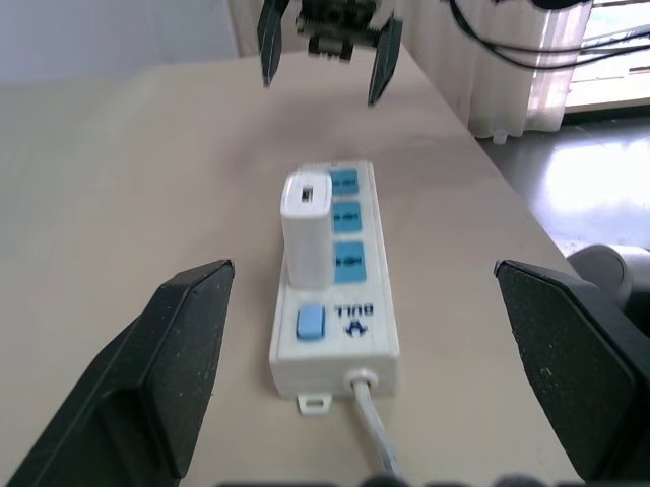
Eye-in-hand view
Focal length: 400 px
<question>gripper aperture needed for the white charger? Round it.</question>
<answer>Around 0.02 metres.</answer>
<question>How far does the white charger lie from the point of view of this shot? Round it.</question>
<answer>Around 0.18 metres.</answer>
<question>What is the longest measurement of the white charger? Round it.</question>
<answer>Around 0.06 metres.</answer>
